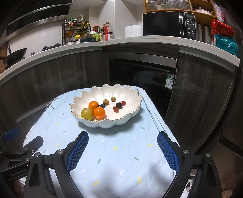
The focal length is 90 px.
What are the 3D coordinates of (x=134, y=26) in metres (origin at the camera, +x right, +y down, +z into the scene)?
(0.118, -0.754, 0.669)

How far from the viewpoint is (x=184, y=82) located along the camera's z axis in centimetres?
40.3

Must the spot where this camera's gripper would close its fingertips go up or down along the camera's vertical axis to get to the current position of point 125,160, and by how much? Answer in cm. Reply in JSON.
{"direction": "down", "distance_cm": 10.4}

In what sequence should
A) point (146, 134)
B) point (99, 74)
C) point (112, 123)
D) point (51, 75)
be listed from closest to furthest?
point (112, 123)
point (146, 134)
point (51, 75)
point (99, 74)

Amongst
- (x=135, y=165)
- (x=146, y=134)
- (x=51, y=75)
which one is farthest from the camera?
(x=51, y=75)

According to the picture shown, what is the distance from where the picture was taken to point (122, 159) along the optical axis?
0.212 meters

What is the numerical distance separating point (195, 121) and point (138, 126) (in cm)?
38.2

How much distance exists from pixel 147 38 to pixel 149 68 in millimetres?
196

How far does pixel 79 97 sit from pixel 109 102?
146mm

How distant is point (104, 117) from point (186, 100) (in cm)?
43.4

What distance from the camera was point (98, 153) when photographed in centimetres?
22.8

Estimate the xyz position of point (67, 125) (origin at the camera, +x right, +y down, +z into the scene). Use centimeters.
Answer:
(-21.9, 8.1, 31.9)

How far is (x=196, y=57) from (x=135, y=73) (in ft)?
1.407

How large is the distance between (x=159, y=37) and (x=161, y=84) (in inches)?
10.76

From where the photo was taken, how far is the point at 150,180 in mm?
151

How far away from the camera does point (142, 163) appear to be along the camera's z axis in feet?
0.639

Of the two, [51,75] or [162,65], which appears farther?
[51,75]

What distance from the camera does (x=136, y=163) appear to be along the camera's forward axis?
0.650 ft

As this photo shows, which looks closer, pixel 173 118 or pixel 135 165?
pixel 135 165

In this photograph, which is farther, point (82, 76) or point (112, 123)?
point (82, 76)

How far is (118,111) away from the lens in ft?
1.249

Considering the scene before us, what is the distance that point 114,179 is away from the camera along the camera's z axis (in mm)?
162

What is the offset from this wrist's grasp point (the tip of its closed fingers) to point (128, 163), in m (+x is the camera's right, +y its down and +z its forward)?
(0.013, 0.109, 0.070)

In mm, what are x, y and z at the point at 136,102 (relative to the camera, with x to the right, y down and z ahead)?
(55, -9, 376)

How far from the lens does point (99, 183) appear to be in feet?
0.494

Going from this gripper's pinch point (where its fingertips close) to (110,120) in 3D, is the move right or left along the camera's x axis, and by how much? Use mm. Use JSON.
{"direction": "left", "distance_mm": 33}

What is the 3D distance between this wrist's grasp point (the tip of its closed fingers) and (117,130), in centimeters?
18.3
